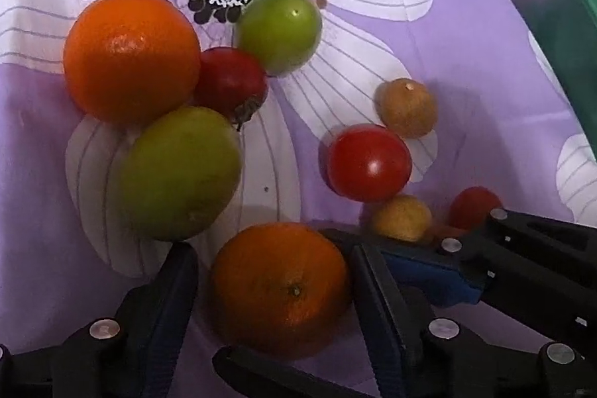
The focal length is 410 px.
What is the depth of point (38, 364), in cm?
6.6
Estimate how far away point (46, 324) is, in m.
0.09
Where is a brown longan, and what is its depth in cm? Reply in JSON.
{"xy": [407, 107], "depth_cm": 16.7}
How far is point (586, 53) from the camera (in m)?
0.19
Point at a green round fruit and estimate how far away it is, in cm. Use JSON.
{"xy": [279, 30], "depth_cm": 14.2}
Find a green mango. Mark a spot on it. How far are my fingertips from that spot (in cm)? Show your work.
Where the fingertips would meet: at (276, 252), depth ≈ 13.1 cm
Green mango: at (179, 170), depth ≈ 10.8 cm
Forward = object depth − fingertip depth = 10.8 − 13.1 = -2.3 cm
Right of the fingertips ≈ -2.6 cm
Down from the fingertips ≈ -2.8 cm
Distance = √(forward² + right² + down²) = √((-2.3)² + (-2.6)² + (-2.8)²) = 4.5 cm
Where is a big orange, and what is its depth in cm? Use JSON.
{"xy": [131, 55], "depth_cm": 11.2}
